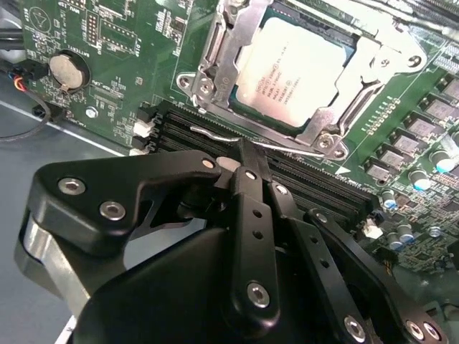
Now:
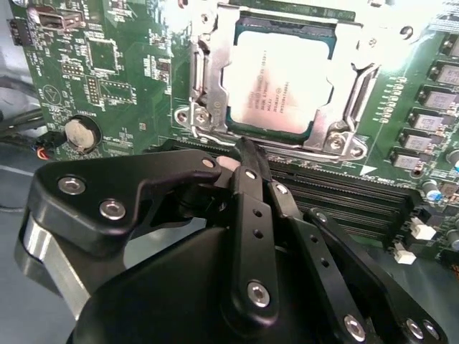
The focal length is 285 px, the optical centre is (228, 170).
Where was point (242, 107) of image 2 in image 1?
[249, 89]
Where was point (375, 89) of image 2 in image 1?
[372, 103]
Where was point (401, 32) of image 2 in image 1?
[410, 59]
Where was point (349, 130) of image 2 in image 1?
[339, 133]
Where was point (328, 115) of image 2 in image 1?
[325, 117]
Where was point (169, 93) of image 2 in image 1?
[177, 55]
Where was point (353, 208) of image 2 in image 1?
[322, 202]
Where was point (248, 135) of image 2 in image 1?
[246, 115]
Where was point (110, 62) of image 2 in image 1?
[120, 4]
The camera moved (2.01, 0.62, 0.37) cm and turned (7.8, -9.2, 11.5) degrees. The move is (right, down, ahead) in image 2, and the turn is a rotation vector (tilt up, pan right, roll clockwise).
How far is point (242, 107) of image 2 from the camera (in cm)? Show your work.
In image 1: (249, 89)
Lens distortion: small
Without the rotation = (249, 89) rotated by (-7.8, 9.2, -11.5) degrees = (282, 121)
Disparity in x = 282 - 242 = 40 px
Pixels from centre = 282 - 228 = 54 px
Depth = (focal length * move right - pixels from centre * move ahead) / disparity = (285 * 2.01 - 54 * 0.37) / 40 = (572.85 - 19.98) / 40 = 552.87 / 40 = 13.8 cm
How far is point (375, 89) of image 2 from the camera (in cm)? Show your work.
In image 1: (372, 103)
Lens distortion: small
Without the rotation = (372, 103) rotated by (-7.8, 9.2, -11.5) degrees = (415, 105)
Disparity in x = 415 - 375 = 40 px
Pixels from centre = 415 - 228 = 187 px
Depth = (focal length * move right - pixels from centre * move ahead) / disparity = (285 * 2.01 - 187 * 0.37) / 40 = (572.85 - 69.19) / 40 = 503.66 / 40 = 12.6 cm
